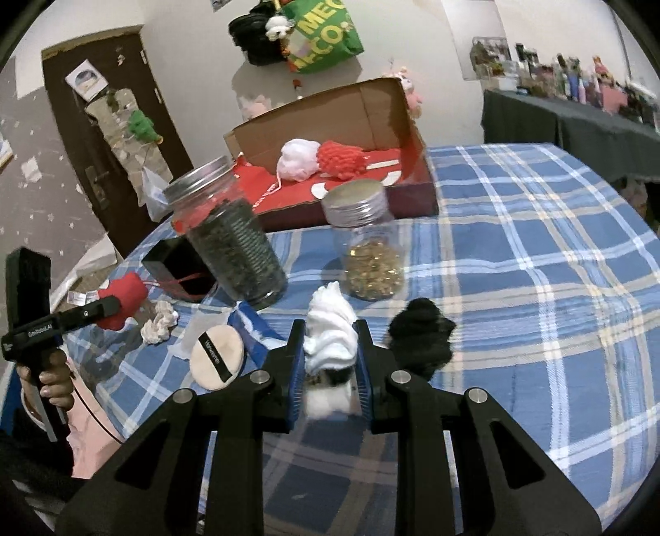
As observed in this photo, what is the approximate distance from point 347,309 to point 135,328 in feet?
0.978

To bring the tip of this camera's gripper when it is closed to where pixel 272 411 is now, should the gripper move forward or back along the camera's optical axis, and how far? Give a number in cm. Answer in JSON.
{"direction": "back", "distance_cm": 6.4}

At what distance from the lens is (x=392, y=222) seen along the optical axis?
16.3 cm

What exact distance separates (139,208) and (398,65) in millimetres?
1572

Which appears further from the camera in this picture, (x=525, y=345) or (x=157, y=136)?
(x=157, y=136)

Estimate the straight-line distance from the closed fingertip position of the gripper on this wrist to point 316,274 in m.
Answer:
0.101

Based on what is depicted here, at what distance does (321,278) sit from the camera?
0.221 metres

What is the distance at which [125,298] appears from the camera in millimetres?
191

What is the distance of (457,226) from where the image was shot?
21.6 cm

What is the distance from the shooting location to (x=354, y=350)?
0.099 m

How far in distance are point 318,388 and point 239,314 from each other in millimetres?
95

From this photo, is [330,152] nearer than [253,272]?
No

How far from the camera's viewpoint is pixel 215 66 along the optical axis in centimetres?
104.2

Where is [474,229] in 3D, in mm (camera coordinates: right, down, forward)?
(134, -31, 205)

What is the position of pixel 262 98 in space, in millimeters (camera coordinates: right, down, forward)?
(-348, -883, 1125)

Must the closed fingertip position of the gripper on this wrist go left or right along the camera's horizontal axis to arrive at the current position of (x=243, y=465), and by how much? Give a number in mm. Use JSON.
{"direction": "left", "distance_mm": 21}

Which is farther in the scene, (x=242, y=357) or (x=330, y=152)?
(x=330, y=152)

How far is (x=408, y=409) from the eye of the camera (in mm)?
63

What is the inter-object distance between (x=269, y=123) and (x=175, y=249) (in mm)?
351

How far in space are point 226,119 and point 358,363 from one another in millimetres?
1620

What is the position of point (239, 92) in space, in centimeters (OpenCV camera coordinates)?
(-50.7, -97.3, 114.9)

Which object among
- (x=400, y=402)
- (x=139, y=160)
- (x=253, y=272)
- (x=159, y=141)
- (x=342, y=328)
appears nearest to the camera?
(x=400, y=402)

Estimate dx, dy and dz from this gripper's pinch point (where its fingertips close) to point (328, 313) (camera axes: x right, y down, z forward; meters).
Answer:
(-0.001, -0.013, -0.013)

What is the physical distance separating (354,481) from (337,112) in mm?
505

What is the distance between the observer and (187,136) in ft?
4.596

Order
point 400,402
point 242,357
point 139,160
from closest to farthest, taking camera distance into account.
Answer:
point 400,402, point 242,357, point 139,160

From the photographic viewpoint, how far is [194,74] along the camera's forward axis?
108.1cm
